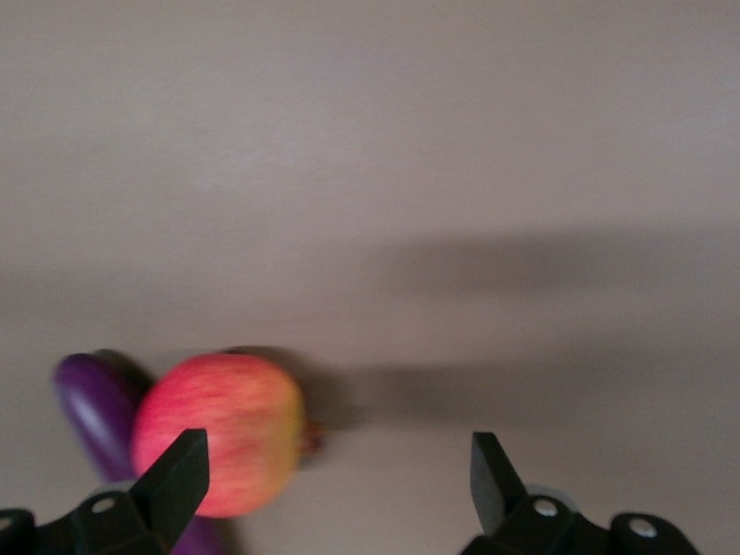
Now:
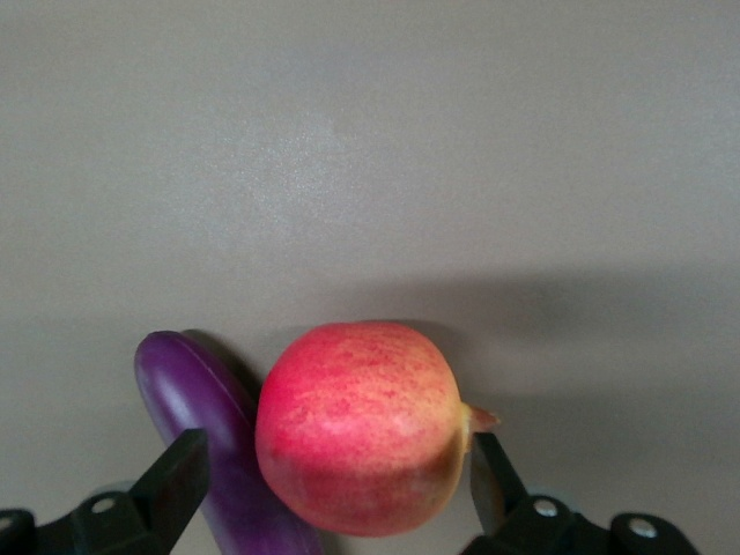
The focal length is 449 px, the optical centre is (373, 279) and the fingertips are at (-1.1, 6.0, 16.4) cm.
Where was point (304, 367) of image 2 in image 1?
[163, 397]
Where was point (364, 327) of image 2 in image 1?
[219, 362]
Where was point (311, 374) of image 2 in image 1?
[166, 403]
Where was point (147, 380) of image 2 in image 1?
[63, 398]
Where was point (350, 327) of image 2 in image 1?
[208, 363]
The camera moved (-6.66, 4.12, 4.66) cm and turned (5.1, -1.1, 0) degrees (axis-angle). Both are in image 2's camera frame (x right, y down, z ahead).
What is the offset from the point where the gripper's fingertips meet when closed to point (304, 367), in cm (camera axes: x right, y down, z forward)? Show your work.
In image 1: (163, 397)
Lens distortion: small
Corrected for the turn = (163, 397) rotated by (-5.1, 1.1, 0) degrees = (168, 440)
Parallax in x = 168 − 304 = -136 px
Pixels from centre = 168 − 373 = -205 px
Depth = (focal length × move right − pixels from centre × move ahead) / parallax = (449 × (-6.66) − (-205) × 4.66) / (-136) = (-2990.34 − (-955.3)) / (-136) = -2035.04 / (-136) = 15.0 cm
Right of the camera = (x − centre x) × depth / focal length = (304 − 373) × 15.0 / 449 = -2.3 cm
Down from the camera = (y − centre y) × depth / focal length = (367 − 279) × 15.0 / 449 = 2.9 cm
From the fingertips = (right, down, depth) − fingertips = (-2.3, 2.9, 15.0) − (-1.1, 6.0, 16.4) = (-1.2, -3.1, -1.4) cm
Between the fingers? no
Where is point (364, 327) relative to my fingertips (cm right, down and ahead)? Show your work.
In image 1: (219, 362)
Lens distortion: small
Corrected for the turn = (219, 362) rotated by (-5.1, 1.1, 0) degrees = (226, 403)
Parallax in x = 226 − 364 = -138 px
Pixels from centre = 226 − 373 = -147 px
Depth = (focal length × move right − pixels from centre × move ahead) / parallax = (449 × (-6.66) − (-147) × 4.66) / (-138) = (-2990.34 − (-685.02)) / (-138) = -2305.32 / (-138) = 16.7 cm
Right of the camera = (x − centre x) × depth / focal length = (364 − 373) × 16.7 / 449 = -0.3 cm
Down from the camera = (y − centre y) × depth / focal length = (327 − 279) × 16.7 / 449 = 1.8 cm
From the fingertips = (right, down, depth) − fingertips = (-0.3, 1.8, 16.7) − (-1.1, 6.0, 16.4) = (0.8, -4.2, 0.3) cm
Between the fingers? no
